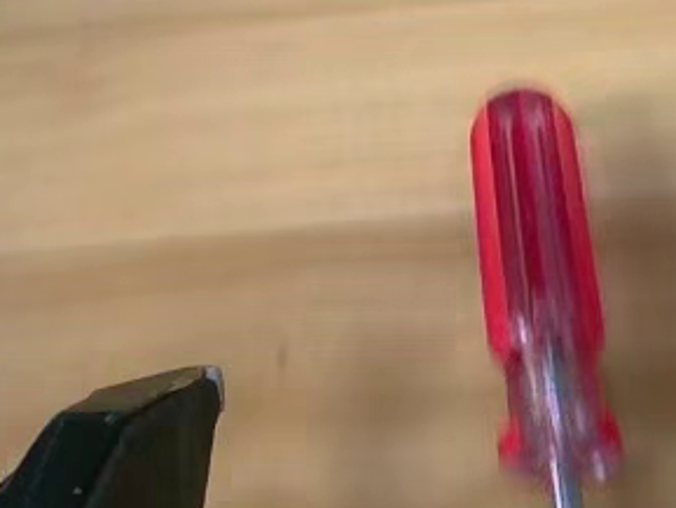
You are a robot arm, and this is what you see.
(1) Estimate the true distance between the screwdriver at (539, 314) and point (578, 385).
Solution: 0.014 meters
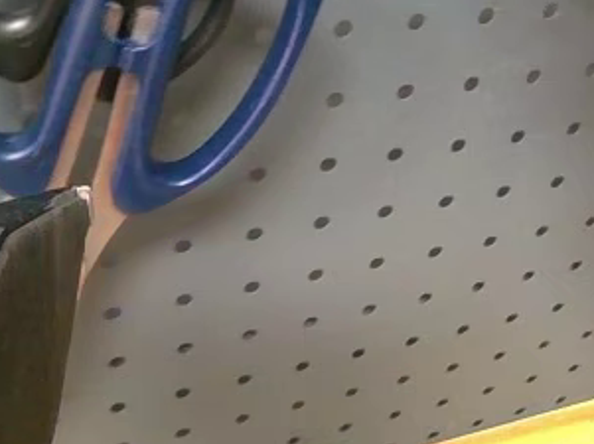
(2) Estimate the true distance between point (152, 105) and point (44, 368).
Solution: 0.093 meters
